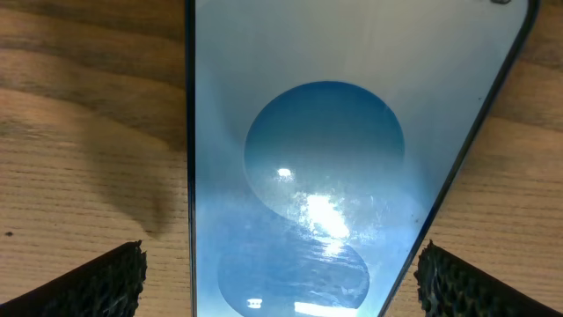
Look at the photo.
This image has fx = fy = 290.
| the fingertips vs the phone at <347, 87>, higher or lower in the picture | lower |
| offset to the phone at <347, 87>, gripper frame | 1.8 centimetres right / 5.5 centimetres up / 0.8 centimetres forward |
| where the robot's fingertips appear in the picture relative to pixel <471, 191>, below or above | below |
